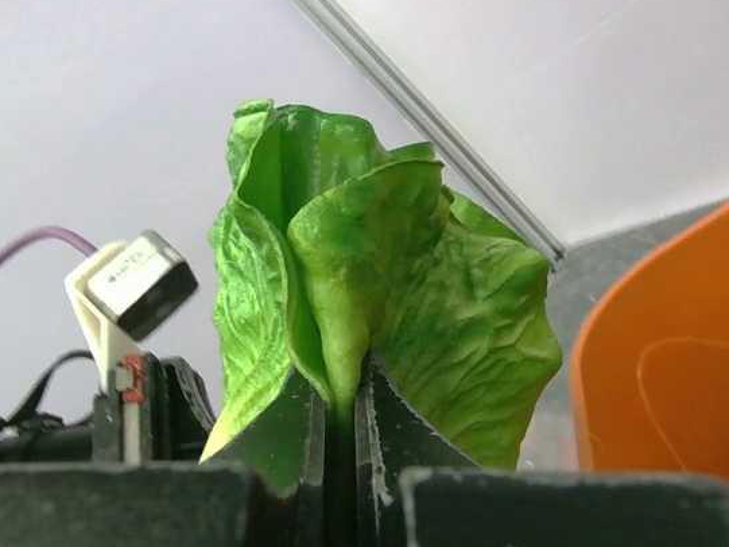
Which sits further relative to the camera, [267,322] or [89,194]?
[89,194]

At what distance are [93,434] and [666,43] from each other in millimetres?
631

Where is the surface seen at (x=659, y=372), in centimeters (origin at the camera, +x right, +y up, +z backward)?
(17.9, -6.0, -35.5)

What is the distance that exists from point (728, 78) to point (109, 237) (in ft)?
2.204

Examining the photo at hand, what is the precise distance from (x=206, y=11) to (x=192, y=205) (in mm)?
260

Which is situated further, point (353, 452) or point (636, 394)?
point (636, 394)

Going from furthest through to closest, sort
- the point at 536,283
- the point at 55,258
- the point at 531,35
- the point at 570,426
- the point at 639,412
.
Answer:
1. the point at 531,35
2. the point at 55,258
3. the point at 570,426
4. the point at 639,412
5. the point at 536,283

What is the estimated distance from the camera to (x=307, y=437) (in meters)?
0.087

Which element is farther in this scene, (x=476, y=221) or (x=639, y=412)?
(x=639, y=412)

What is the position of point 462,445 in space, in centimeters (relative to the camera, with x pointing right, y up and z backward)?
(2.2, -3.8, -12.9)

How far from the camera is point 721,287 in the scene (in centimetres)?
34.8

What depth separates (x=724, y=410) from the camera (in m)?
0.355

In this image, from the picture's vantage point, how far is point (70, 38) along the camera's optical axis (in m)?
0.673

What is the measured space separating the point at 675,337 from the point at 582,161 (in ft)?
1.501

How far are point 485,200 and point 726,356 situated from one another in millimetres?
550

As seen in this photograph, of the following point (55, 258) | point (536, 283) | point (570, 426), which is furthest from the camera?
point (55, 258)

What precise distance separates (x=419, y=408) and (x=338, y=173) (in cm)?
5.4

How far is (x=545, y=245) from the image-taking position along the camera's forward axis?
905 mm

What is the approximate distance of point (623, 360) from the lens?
0.349 metres

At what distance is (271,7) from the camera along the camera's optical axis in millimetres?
798

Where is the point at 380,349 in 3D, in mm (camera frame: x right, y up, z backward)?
(3, -16, -122)

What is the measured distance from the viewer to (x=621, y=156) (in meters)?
0.728

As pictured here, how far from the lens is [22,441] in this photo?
0.775 feet
